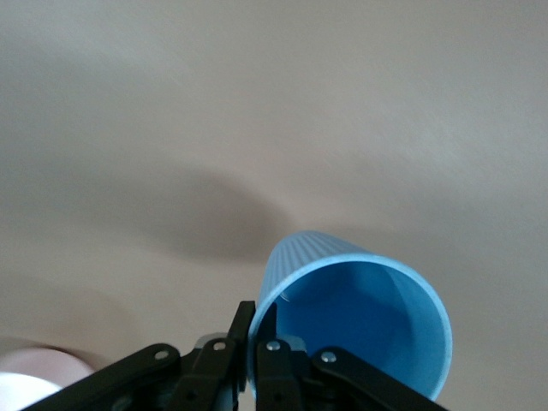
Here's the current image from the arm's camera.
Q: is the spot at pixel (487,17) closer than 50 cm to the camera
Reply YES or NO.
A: YES
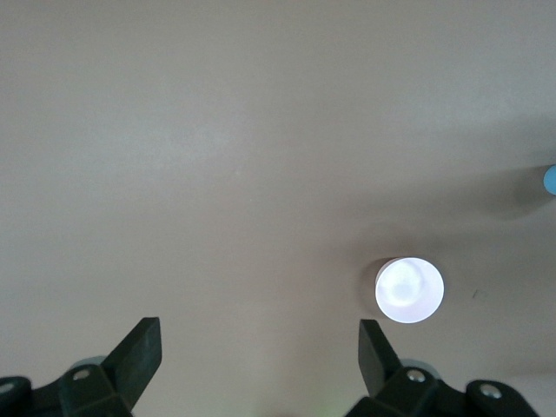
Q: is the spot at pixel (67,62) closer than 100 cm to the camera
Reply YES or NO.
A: YES
